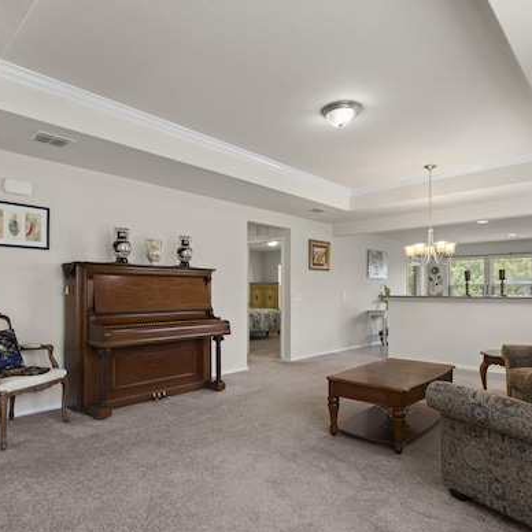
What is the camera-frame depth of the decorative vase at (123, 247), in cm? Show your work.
Edges: (122, 227), (122, 263)
True size parallel to the image plane ≈ 35.6 cm
Apparent size = 263 - 227 = 36 px
Focal length ≈ 400 px
Depth = focal length × true size / apparent size = 400 × 35.6 / 36 = 395.6 cm
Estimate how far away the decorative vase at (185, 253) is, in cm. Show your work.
Edges: (184, 235), (184, 267)
True size parallel to the image plane ≈ 35.5 cm
Apparent size = 267 - 235 = 32 px
Depth = focal length × true size / apparent size = 400 × 35.5 / 32 = 443.8 cm
